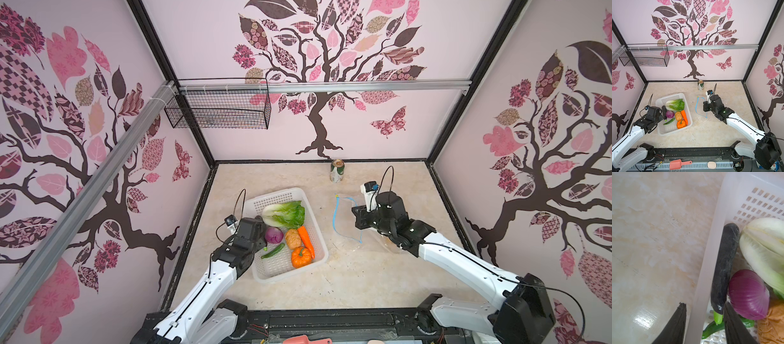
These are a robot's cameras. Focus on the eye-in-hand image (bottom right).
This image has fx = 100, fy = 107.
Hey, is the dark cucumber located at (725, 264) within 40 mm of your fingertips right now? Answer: No
